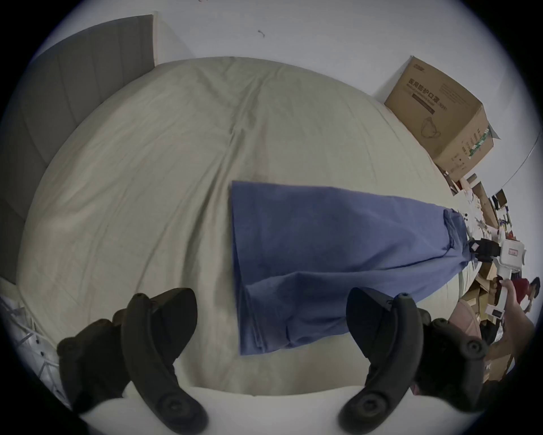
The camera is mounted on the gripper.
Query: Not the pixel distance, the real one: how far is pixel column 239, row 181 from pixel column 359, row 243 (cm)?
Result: 15.3cm
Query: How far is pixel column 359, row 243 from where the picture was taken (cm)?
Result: 16.5cm
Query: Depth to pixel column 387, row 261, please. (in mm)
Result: 163mm
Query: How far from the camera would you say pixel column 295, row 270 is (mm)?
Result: 144mm
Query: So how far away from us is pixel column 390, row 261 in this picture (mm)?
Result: 164mm
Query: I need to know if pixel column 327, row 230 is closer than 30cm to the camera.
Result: Yep
